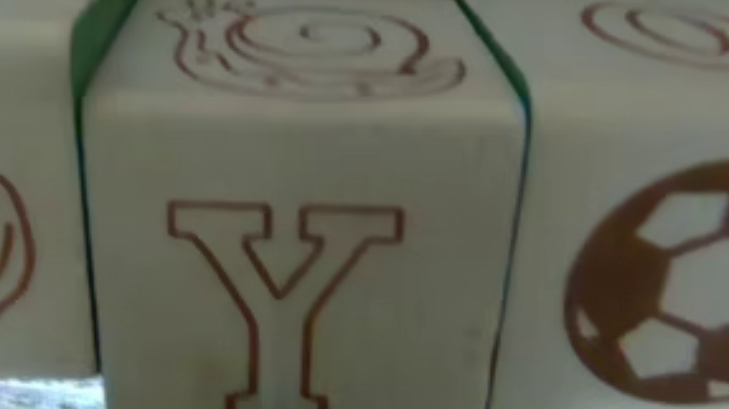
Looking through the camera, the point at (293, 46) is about 0.064 meters away.
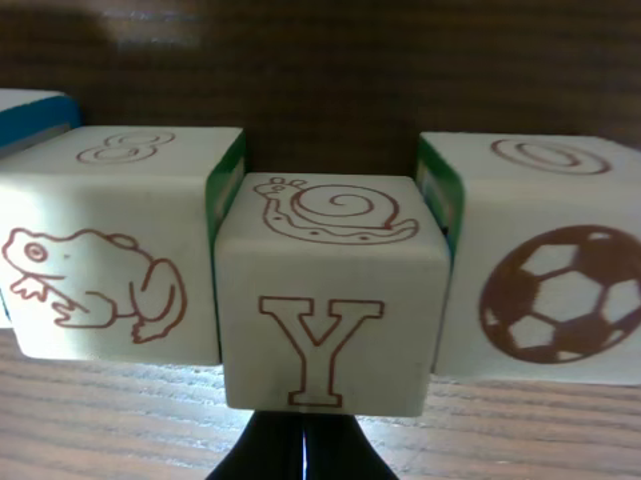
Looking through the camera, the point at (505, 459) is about 0.112 meters away.
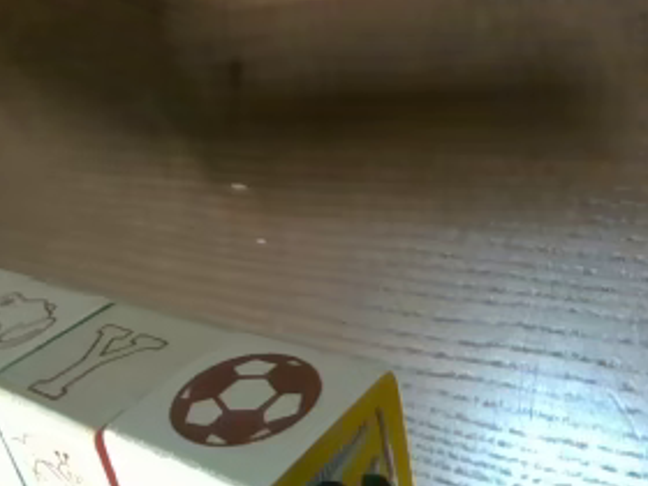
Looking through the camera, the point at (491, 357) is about 0.187 meters away.
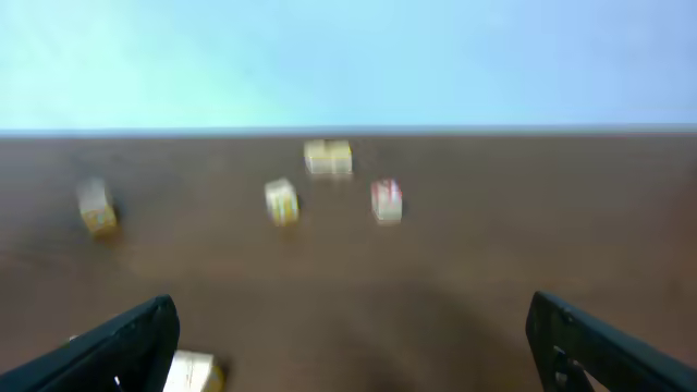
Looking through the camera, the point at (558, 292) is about 0.324 meters away.
